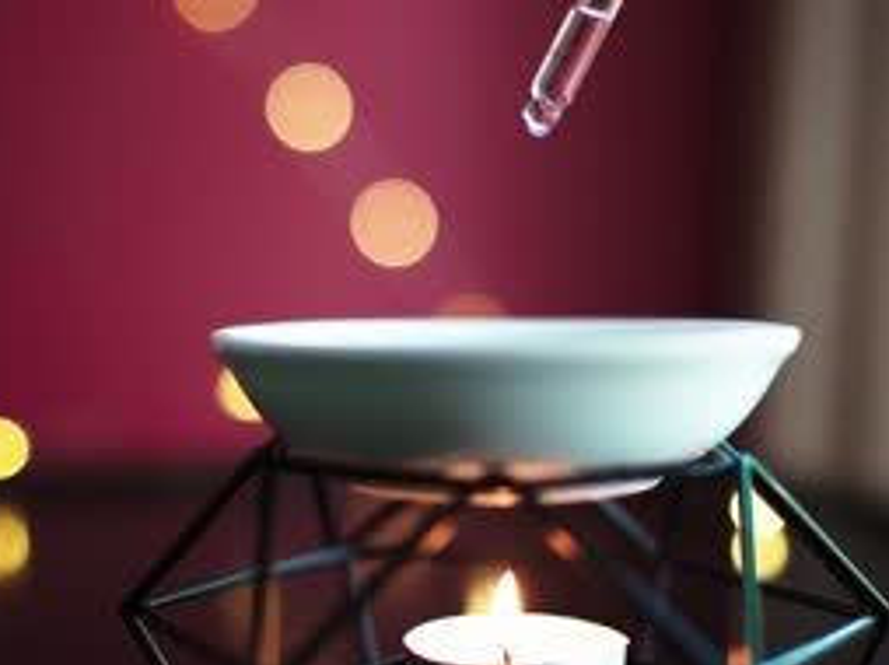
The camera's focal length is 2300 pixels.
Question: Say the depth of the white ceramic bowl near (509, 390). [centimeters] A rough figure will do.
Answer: 34

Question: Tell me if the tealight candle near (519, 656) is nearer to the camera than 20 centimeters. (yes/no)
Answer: No

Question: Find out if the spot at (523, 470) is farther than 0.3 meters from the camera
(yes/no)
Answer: Yes

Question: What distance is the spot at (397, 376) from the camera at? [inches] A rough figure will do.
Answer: 13

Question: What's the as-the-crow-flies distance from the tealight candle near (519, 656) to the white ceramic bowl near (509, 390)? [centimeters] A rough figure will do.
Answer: 7

